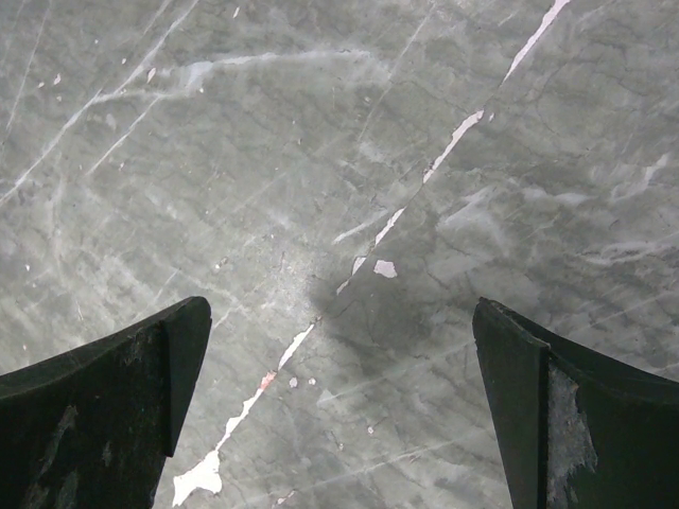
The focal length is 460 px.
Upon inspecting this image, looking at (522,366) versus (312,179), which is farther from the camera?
(312,179)

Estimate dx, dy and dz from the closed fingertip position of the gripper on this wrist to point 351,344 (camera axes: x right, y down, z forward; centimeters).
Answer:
(0.4, 1.6, 2.4)

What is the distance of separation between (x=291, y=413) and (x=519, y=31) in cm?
16.1

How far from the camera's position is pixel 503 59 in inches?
5.81

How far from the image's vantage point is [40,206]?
0.252 metres

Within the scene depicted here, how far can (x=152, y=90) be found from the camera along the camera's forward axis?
0.215 meters

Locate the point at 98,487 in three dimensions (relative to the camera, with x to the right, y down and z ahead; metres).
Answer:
(-0.046, 0.044, 0.089)

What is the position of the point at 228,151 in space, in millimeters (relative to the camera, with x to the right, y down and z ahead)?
(-47, -44, 197)

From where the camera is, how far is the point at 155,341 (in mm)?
113

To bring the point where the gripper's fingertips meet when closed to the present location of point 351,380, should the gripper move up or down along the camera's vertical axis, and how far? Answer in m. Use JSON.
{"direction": "down", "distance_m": 0.029}

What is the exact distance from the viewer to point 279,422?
188mm

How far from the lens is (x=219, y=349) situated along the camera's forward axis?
20.1cm

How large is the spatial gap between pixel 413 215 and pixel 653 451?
0.370 feet

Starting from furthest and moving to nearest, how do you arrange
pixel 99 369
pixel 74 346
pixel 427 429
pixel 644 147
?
1. pixel 74 346
2. pixel 427 429
3. pixel 644 147
4. pixel 99 369

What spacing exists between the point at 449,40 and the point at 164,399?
142 mm

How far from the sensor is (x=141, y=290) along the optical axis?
22.0 cm

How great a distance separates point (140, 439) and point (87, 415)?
2.4 centimetres

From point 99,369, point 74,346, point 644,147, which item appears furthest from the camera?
point 74,346

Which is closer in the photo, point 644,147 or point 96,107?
point 644,147

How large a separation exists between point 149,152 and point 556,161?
6.89 inches

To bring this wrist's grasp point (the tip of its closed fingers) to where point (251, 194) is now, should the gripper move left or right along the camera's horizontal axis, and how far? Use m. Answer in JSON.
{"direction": "left", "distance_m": 0.037}

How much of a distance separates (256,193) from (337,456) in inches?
4.29

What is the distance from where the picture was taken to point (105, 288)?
231mm

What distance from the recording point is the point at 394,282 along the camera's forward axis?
166mm

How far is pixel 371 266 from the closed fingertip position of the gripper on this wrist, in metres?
0.027

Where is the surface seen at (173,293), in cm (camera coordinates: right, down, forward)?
(-7.5, 1.8, 21.2)

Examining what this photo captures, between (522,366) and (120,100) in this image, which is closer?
(522,366)
